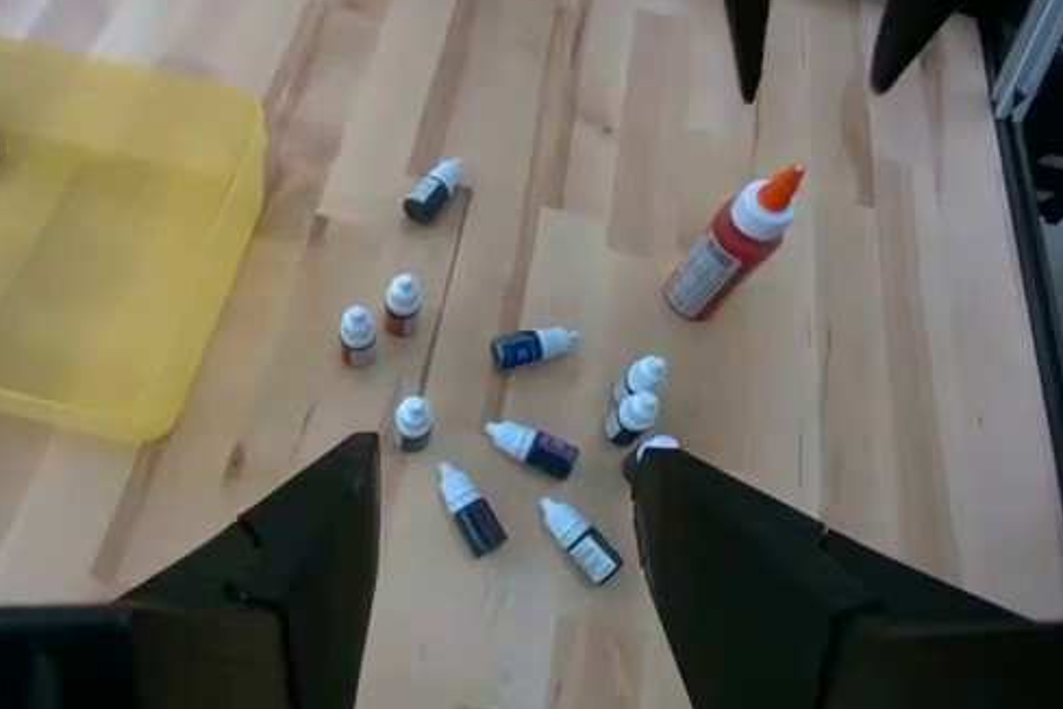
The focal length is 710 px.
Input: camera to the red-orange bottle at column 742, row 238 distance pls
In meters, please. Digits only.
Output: 0.346
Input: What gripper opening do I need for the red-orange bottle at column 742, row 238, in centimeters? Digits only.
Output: 3.3
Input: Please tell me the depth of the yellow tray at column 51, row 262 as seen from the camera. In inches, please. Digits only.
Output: 15.3
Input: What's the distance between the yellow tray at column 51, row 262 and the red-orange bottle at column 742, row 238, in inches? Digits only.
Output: 14.5
